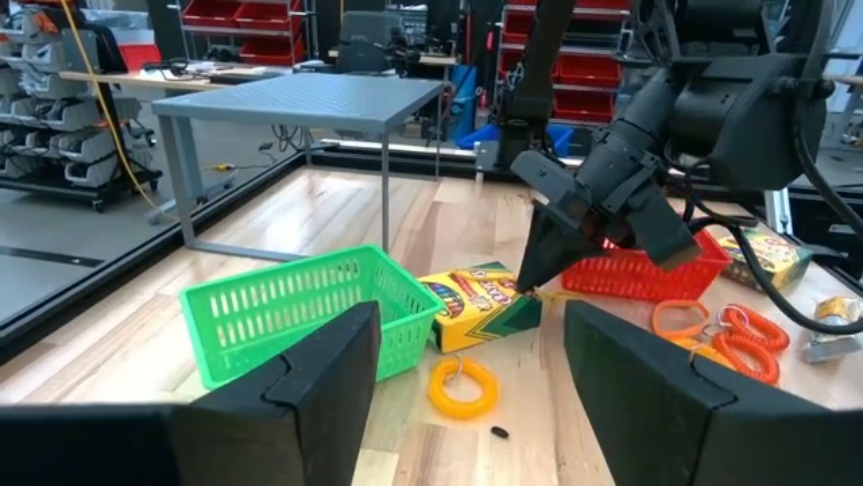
the red tray at (618, 274) lateral displacement (centimeters; positive means right):
+16
the yellow crayon box at (487, 312) distance (gripper tips) (centimeters):
24
L/R of the green tray at (252, 311) w.r.t. gripper:
left
